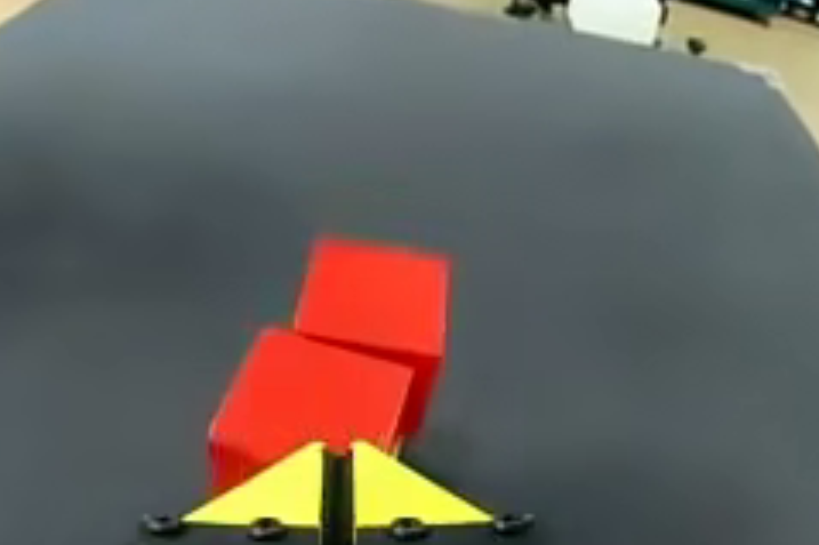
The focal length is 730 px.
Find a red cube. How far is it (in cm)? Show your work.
Pixel: (378, 299)
Edges: (296, 313), (442, 350)
Apparent span = √((442 - 296)² + (350 - 313)²) = 151 px
Real span ≈ 3.0 cm
Depth = focal length × real span / apparent span = 730 × 3.0 / 151 = 14.5 cm
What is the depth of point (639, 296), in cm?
34.1
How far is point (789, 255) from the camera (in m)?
0.381
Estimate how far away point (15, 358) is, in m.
0.267
